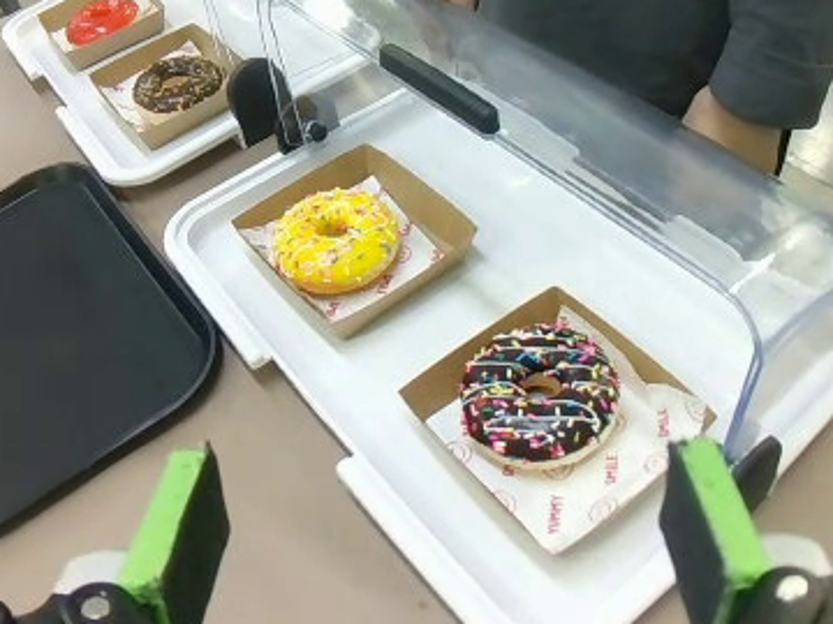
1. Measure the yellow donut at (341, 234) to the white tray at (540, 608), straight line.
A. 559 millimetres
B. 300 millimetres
B
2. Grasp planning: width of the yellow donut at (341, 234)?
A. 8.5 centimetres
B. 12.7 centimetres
A
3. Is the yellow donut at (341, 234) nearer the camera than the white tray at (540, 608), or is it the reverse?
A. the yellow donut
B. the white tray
B
